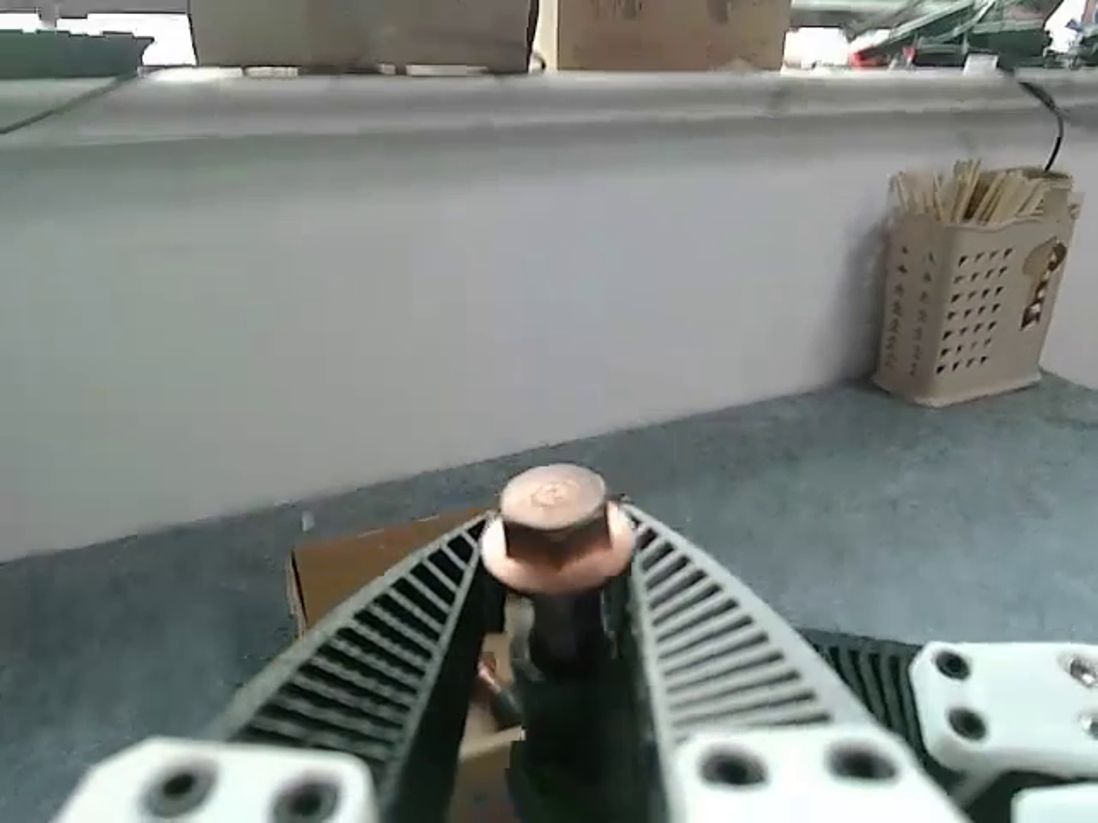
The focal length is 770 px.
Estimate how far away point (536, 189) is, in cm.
50.8
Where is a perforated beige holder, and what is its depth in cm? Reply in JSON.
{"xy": [970, 290], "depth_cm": 63.1}
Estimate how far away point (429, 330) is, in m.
0.515
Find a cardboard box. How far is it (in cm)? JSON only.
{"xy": [592, 35], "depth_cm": 51.4}
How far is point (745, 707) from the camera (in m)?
0.082
